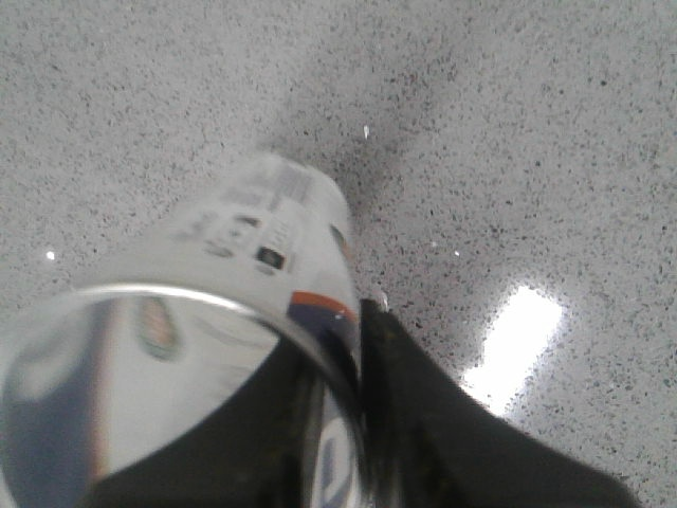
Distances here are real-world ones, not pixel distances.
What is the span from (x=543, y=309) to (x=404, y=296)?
7.3 centimetres

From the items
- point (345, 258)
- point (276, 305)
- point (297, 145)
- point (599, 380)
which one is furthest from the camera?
point (297, 145)

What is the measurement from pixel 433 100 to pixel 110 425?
235 mm

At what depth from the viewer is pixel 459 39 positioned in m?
0.30

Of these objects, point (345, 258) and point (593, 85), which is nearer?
point (345, 258)

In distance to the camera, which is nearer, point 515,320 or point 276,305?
point 276,305

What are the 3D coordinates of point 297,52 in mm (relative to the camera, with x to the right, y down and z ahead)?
(-25, -108, 317)

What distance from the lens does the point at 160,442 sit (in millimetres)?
139

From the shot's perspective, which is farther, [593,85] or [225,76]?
[225,76]

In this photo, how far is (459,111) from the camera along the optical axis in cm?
29.7

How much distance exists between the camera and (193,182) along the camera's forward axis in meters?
0.32

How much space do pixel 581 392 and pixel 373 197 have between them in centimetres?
14.9

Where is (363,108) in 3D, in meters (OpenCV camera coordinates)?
(0.014, -0.072, 0.306)

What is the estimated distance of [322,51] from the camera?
0.32m

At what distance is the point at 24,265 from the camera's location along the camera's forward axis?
32.8 cm

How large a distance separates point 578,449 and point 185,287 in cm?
24.3

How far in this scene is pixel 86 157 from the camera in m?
0.33

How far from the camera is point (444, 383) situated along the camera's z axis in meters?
0.08

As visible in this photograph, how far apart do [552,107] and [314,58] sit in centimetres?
14.0

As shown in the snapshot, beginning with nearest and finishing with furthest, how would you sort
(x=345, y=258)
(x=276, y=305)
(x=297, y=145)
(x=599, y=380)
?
1. (x=276, y=305)
2. (x=345, y=258)
3. (x=599, y=380)
4. (x=297, y=145)

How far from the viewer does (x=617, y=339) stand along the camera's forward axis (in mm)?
269

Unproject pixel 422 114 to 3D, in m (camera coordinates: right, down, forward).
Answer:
(0.048, -0.067, 0.300)

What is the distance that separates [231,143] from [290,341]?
0.784 ft
